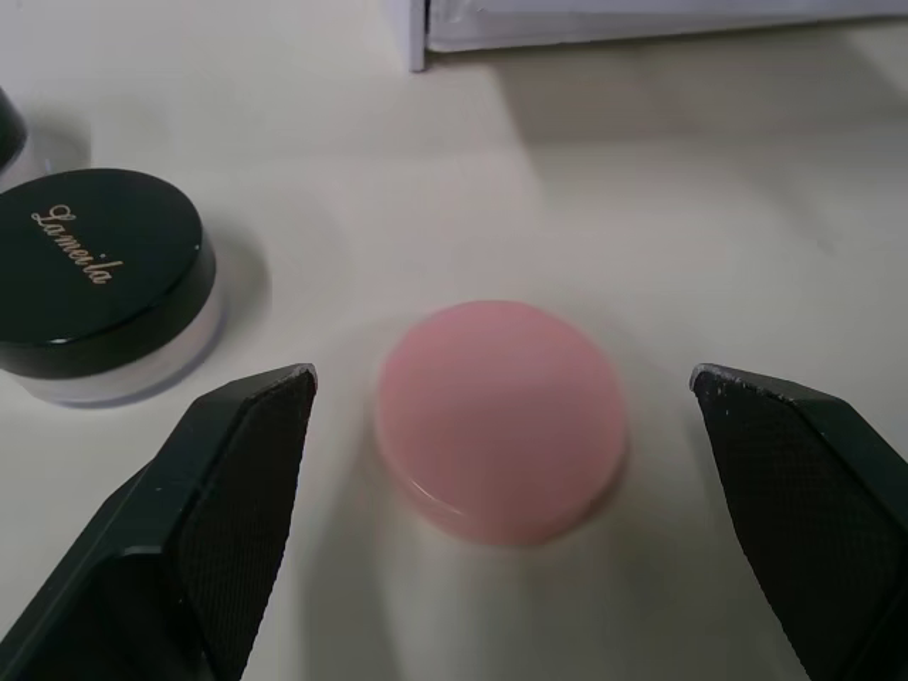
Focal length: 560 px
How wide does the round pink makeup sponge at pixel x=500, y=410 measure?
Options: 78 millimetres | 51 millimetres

51 millimetres

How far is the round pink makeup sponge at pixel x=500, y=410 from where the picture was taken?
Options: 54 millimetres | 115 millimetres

115 millimetres

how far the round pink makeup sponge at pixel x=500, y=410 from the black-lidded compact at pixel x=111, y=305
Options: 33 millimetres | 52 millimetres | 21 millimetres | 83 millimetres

83 millimetres

